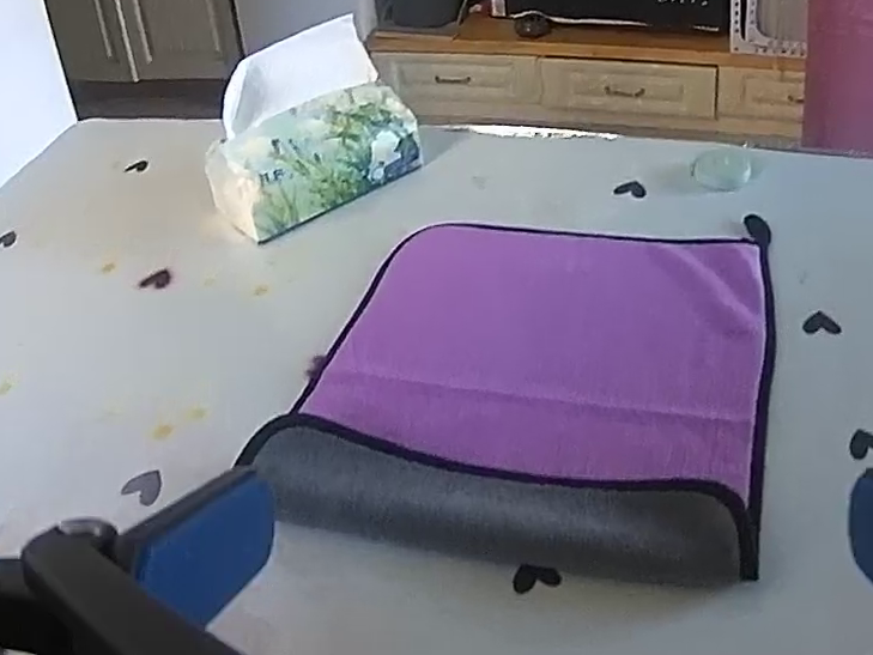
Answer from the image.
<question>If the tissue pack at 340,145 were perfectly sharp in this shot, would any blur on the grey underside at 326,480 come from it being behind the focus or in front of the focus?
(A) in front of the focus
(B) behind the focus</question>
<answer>A</answer>
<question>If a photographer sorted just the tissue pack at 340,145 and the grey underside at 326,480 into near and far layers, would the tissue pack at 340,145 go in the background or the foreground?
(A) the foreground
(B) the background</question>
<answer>B</answer>
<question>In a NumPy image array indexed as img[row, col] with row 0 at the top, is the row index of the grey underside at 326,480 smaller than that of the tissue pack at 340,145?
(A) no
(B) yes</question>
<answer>A</answer>
